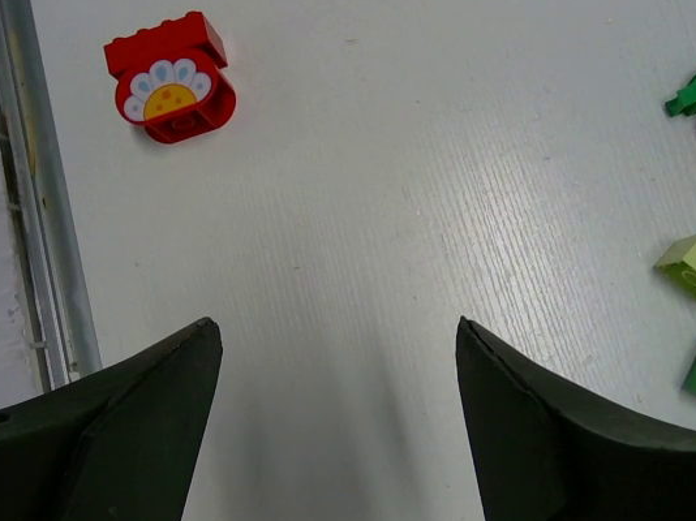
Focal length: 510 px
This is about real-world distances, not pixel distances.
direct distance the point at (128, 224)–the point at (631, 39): 32 centimeters
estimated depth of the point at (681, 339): 27 centimeters
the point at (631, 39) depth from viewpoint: 29 centimeters
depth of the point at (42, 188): 34 centimeters
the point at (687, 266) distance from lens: 25 centimeters
